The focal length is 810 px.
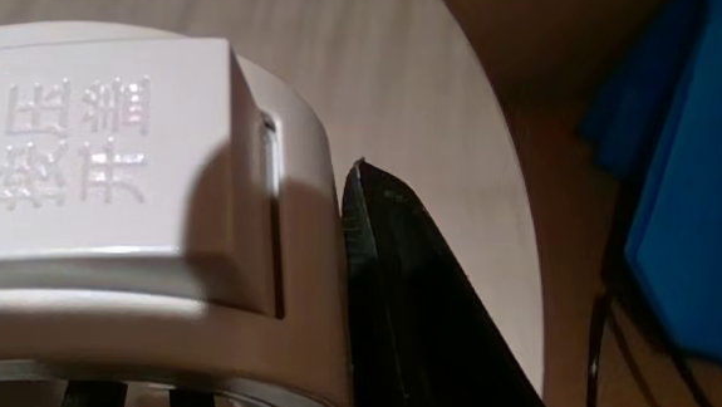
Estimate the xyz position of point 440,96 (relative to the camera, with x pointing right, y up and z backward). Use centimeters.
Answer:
(3.3, 4.7, -36.8)

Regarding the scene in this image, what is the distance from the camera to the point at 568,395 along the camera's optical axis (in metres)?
0.626

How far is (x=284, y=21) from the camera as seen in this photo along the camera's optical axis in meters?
0.372

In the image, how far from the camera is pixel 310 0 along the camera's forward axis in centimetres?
37.8

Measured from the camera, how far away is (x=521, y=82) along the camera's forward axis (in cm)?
75.3

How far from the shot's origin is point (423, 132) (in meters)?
0.358

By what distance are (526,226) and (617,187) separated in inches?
15.30

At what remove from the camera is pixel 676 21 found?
0.598 meters

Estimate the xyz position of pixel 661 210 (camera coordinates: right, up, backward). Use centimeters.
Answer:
(18.7, -0.5, -55.8)

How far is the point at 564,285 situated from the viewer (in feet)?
2.180

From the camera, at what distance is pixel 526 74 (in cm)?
75.0

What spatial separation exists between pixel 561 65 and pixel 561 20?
61mm

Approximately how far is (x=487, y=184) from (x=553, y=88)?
43.2cm

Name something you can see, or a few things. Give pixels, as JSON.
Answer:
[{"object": "kettle handle", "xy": [62, 201]}]

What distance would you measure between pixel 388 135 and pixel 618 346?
0.369 meters
